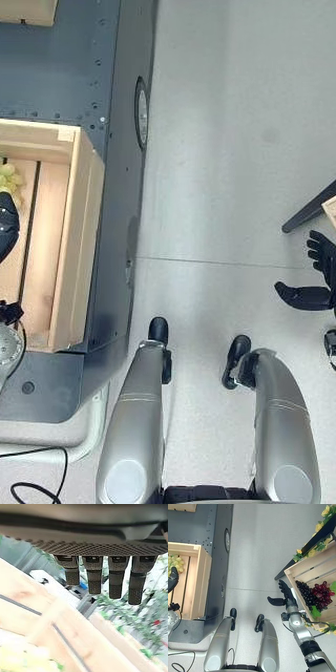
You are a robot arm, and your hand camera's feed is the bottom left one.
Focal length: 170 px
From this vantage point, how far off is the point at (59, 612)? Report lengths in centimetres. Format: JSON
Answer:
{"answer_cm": 48.0}
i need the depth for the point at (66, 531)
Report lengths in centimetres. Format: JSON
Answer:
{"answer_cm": 6.0}
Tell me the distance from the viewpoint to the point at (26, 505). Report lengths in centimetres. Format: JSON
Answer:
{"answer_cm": 5.3}
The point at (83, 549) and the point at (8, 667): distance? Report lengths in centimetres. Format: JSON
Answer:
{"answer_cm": 21.1}
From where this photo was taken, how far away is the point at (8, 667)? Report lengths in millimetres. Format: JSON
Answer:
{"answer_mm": 227}
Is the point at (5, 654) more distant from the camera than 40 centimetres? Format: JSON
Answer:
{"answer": false}
